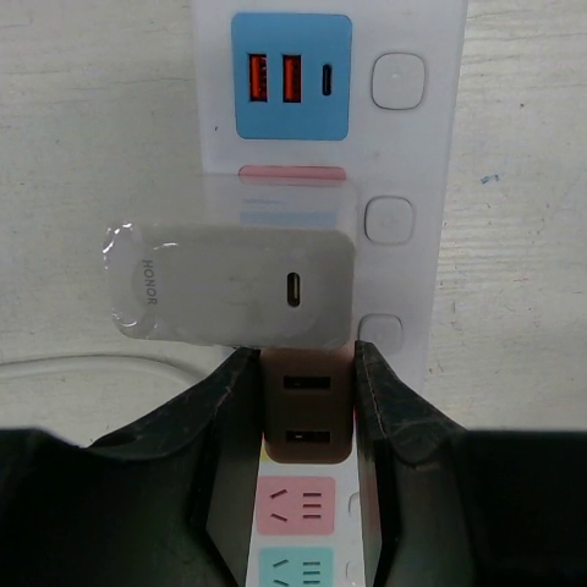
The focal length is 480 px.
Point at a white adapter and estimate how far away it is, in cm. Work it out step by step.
Location: (232, 262)
Endpoints: (104, 255), (353, 265)
Span in pixels = sqrt((353 - 104)^2 + (265 - 255)^2) = 249 px
True span: about 5.3 cm
Depth = focal length * true span / span in pixels = 480 * 5.3 / 249 = 10.2 cm
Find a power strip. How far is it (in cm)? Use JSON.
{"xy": [330, 88], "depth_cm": 14.0}
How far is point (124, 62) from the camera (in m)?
0.16
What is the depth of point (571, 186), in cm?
18.3
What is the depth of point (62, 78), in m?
0.17
